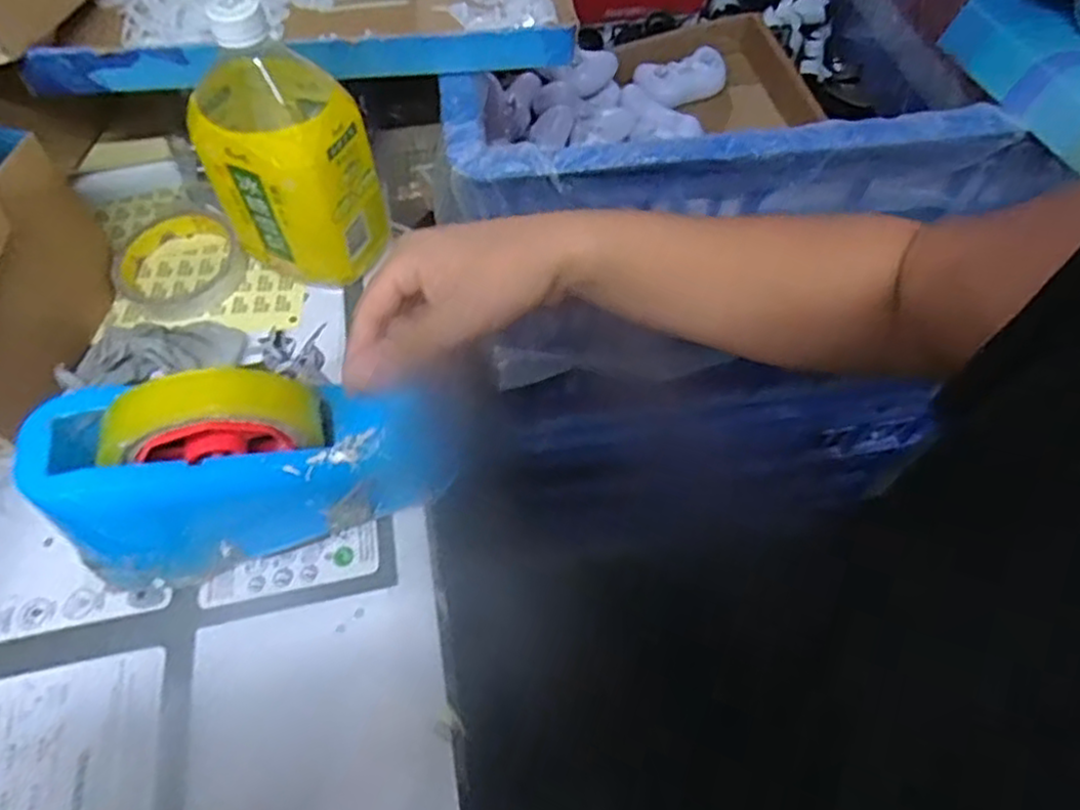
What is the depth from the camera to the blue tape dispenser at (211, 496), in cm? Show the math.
Edge pixels: (12, 471), (455, 471)
Real size across the view ≈ 23.1 cm
Size in the image = 455 - 12 = 443 px
Focal length ≈ 720 px
Distance from the camera = focal length * real size / size in the image = 720 * 23.1 / 443 = 37.5 cm
